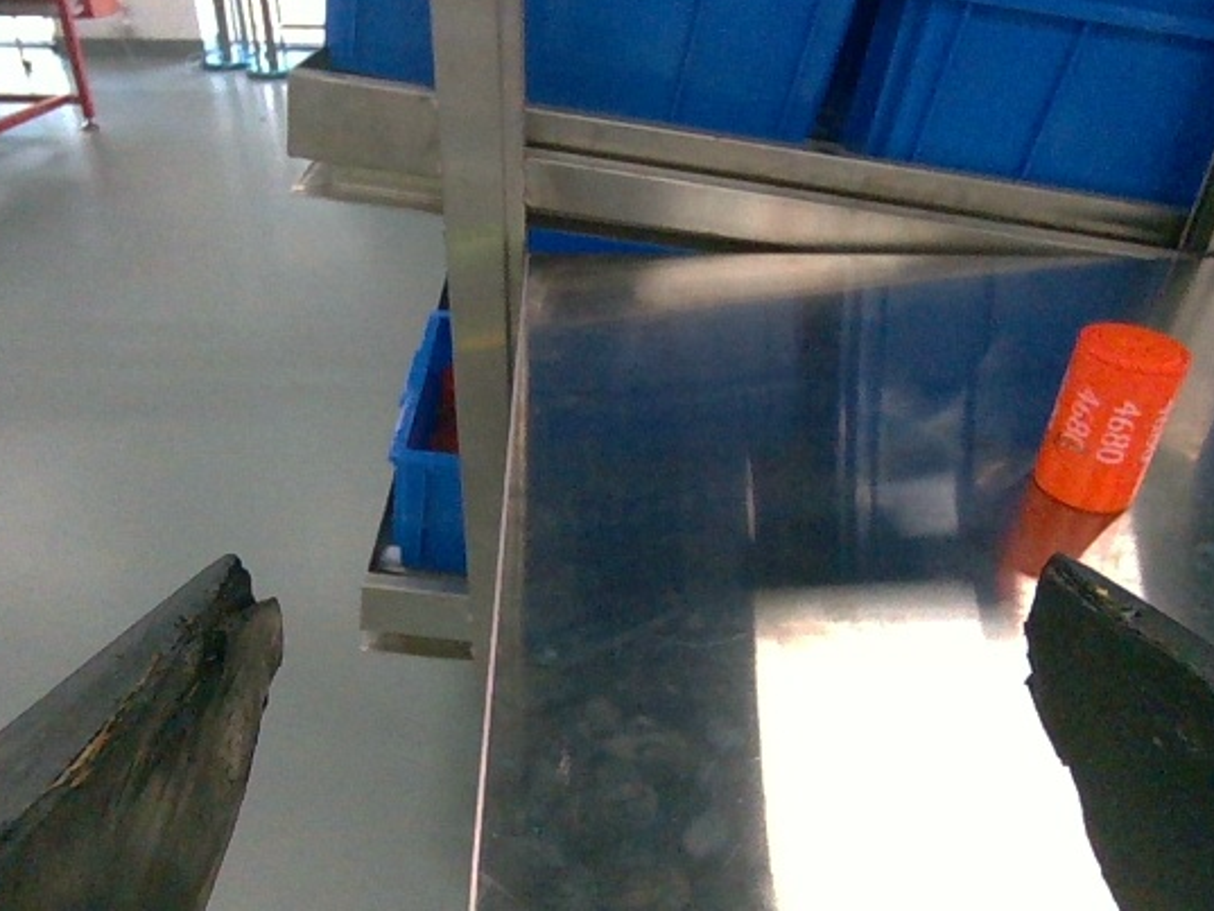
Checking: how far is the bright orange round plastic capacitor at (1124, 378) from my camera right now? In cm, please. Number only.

41

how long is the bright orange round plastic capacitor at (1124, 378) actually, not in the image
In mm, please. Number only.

90

